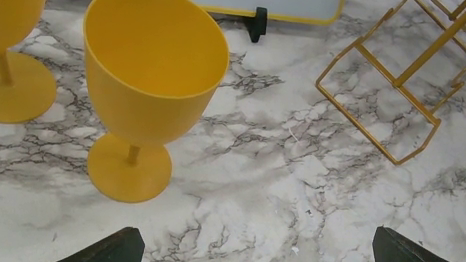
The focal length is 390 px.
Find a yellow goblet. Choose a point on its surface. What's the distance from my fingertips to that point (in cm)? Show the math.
Where the fingertips would meet: at (257, 236), depth ≈ 14.9 cm
Yellow goblet: at (157, 56), depth ≈ 27.8 cm
Ahead = object depth − fingertip depth = 27.8 − 14.9 = 12.9 cm
Right of the fingertips ≈ -7.7 cm
Down from the fingertips ≈ -11.2 cm
Straight-line distance = √(ahead² + right² + down²) = √(12.9² + (-7.7)² + (-11.2)²) = 18.7 cm
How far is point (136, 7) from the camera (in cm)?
24.5
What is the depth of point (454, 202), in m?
0.526
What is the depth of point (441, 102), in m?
0.582
